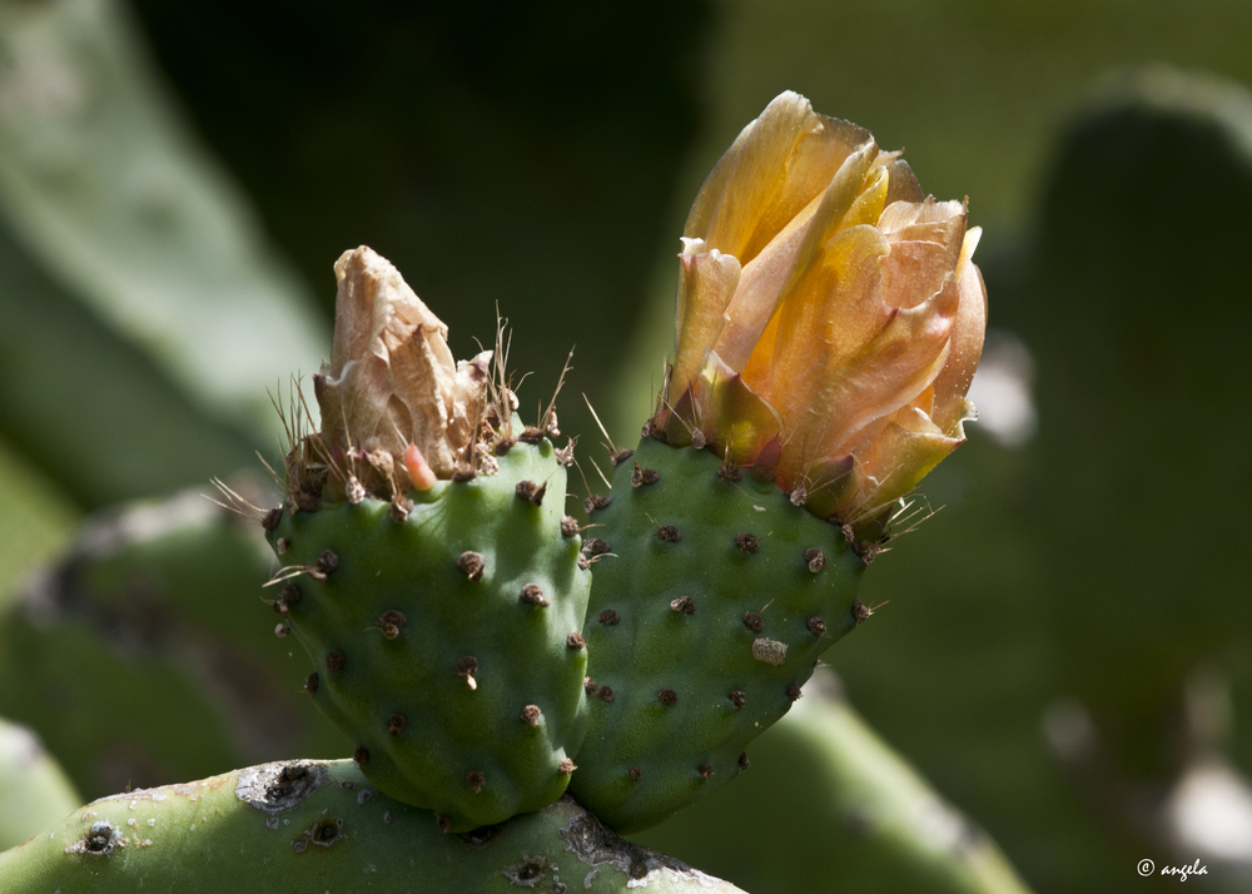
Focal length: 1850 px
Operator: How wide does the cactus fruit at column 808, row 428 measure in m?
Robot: 0.037 metres
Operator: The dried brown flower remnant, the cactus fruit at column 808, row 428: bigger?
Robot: the cactus fruit
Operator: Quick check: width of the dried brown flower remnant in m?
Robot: 0.023 metres
